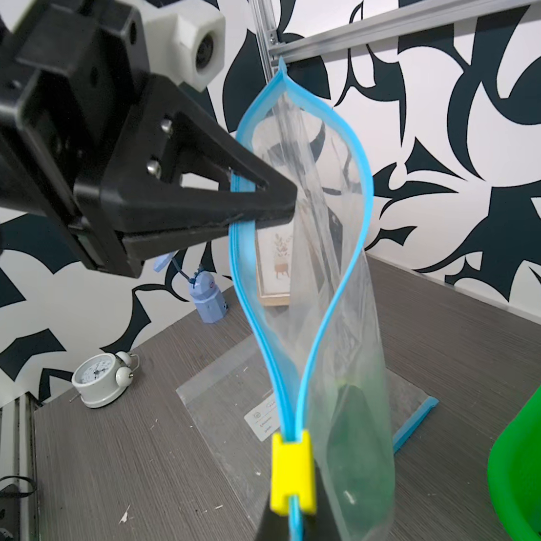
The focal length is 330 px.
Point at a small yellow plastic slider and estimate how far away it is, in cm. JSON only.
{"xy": [294, 467], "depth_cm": 8.4}
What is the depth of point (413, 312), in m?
0.582
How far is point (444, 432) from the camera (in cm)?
40.9
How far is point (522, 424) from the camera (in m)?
0.300
